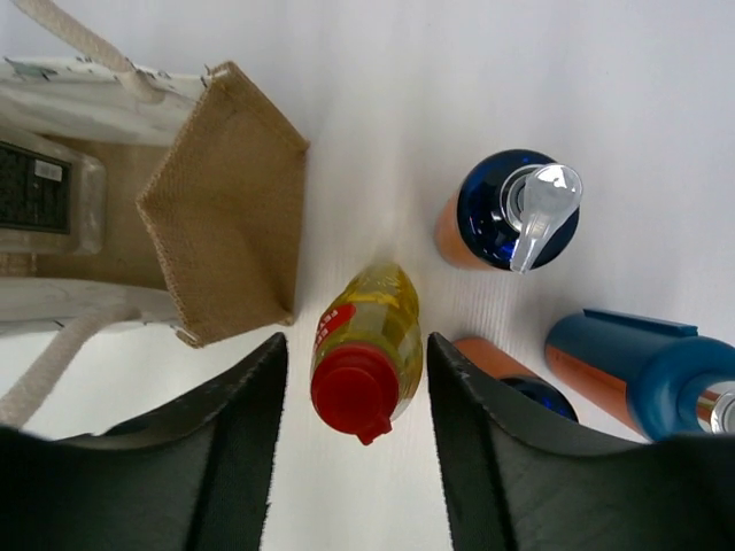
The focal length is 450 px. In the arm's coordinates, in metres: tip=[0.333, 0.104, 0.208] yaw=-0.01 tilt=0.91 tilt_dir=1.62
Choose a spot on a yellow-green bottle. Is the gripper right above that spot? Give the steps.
Yellow-green bottle: pixel (369, 352)
Spot straight below the gripper: (356, 339)
Gap right in the picture ≈ 0.005 m
Gap up in the picture ≈ -0.004 m
Picture right, in the arm's axes = (cos(yaw), sin(yaw)) = (cos(-0.01), sin(-0.01)) = (1.000, -0.010)
Picture up, in the arm's axes = (-sin(yaw), cos(yaw)) = (0.010, 1.000)
Move = gap right · picture right + gap up · picture up = 0.005 · (1.000, -0.010) + (-0.004) · (0.010, 1.000) = (0.005, -0.004) m
Target = tip + move = (0.333, 0.104) + (0.005, -0.004) = (0.338, 0.100) m
Distance to move = √(0.005² + (-0.004)²) = 0.006 m
Lined up (within 0.02 m)? 0.006 < 0.02, so yes
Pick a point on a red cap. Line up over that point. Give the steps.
Red cap: pixel (356, 381)
Spot straight below the gripper: (356, 339)
Gap right in the picture ≈ 0.001 m
Gap up in the picture ≈ -0.012 m
Picture right, in the arm's axes = (cos(yaw), sin(yaw)) = (cos(-0.01), sin(-0.01)) = (1.000, -0.010)
Picture up, in the arm's axes = (-sin(yaw), cos(yaw)) = (0.010, 1.000)
Move = gap right · picture right + gap up · picture up = 0.001 · (1.000, -0.010) + (-0.012) · (0.010, 1.000) = (0.001, -0.012) m
Target = tip + move = (0.333, 0.104) + (0.001, -0.012) = (0.334, 0.092) m
Distance to move = √(0.001² + (-0.012)²) = 0.012 m
Lined up before the move (within 0.02 m)? 0.012 < 0.02, so yes
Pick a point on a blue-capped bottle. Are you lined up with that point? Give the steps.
Blue-capped bottle: pixel (511, 218)
Spot straight below the gripper: (356, 339)
Gap right in the picture ≈ 0.058 m
Gap up in the picture ≈ 0.045 m
Picture right, in the arm's axes = (cos(yaw), sin(yaw)) = (cos(-0.01), sin(-0.01)) = (1.000, -0.010)
Picture up, in the arm's axes = (-sin(yaw), cos(yaw)) = (0.010, 1.000)
Move = gap right · picture right + gap up · picture up = 0.058 · (1.000, -0.010) + 0.045 · (0.010, 1.000) = (0.058, 0.044) m
Target = tip + move = (0.333, 0.104) + (0.058, 0.044) = (0.391, 0.148) m
Distance to move = √(0.058² + 0.044²) = 0.073 m
Lined up (within 0.02 m)? 0.073 ≥ 0.02, so no
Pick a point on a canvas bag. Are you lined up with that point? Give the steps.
Canvas bag: pixel (195, 206)
Spot straight below the gripper: (356, 339)
Gap right in the picture ≈ -0.086 m
Gap up in the picture ≈ 0.058 m
Picture right, in the arm's axes = (cos(yaw), sin(yaw)) = (cos(-0.01), sin(-0.01)) = (1.000, -0.010)
Picture up, in the arm's axes = (-sin(yaw), cos(yaw)) = (0.010, 1.000)
Move = gap right · picture right + gap up · picture up = -0.086 · (1.000, -0.010) + 0.058 · (0.010, 1.000) = (-0.085, 0.059) m
Target = tip + move = (0.333, 0.104) + (-0.085, 0.059) = (0.248, 0.163) m
Distance to move = √((-0.085)² + 0.059²) = 0.103 m
Lined up (within 0.02 m)? 0.103 ≥ 0.02, so no
